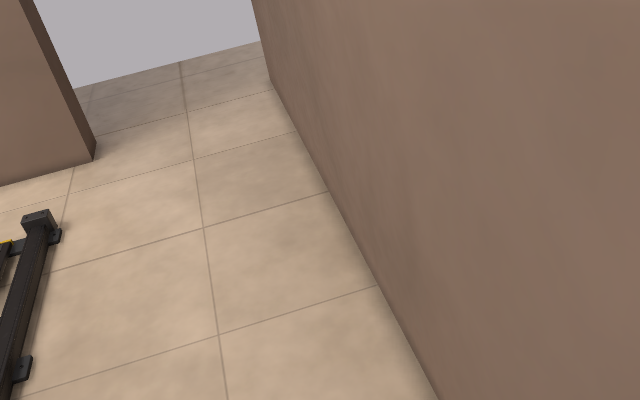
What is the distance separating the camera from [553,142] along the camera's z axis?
362 millimetres

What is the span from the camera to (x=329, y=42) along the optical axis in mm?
932

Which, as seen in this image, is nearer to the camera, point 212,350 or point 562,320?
point 562,320

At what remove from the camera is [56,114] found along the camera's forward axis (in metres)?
1.742

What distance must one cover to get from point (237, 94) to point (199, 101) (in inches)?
5.70

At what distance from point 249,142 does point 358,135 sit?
893mm

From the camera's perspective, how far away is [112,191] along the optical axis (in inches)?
65.34

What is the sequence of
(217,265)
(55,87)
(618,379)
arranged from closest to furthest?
1. (618,379)
2. (217,265)
3. (55,87)

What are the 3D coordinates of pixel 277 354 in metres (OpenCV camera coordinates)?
(-0.078, 0.282, 1.040)

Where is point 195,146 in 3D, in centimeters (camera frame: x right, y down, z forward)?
(-39.5, -17.0, 180.8)

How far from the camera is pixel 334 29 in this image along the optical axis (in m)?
0.870

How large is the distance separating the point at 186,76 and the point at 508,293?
6.832 ft

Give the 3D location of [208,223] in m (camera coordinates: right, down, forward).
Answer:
(-0.281, 0.059, 1.433)

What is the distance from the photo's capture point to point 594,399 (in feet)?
1.332

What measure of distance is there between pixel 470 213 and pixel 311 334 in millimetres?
601

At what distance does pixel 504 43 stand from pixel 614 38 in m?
0.110

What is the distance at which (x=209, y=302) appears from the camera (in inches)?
46.81

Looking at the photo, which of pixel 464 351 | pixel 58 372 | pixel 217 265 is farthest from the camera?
pixel 217 265

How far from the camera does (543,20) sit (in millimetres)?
335

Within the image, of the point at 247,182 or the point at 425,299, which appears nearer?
the point at 425,299

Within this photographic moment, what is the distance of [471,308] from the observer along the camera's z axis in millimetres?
615

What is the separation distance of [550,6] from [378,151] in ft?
1.638

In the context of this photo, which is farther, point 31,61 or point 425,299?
point 31,61
